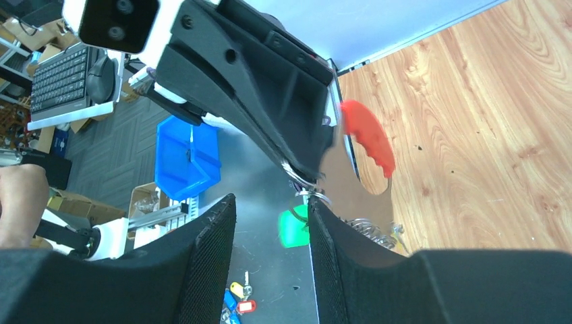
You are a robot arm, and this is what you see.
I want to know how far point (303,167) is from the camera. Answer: 0.136 m.
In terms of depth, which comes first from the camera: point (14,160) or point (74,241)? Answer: Point (74,241).
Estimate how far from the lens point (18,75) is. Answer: 3.370 m.
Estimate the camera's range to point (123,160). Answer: 2.840 m.
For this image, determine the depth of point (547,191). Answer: 0.444 m.
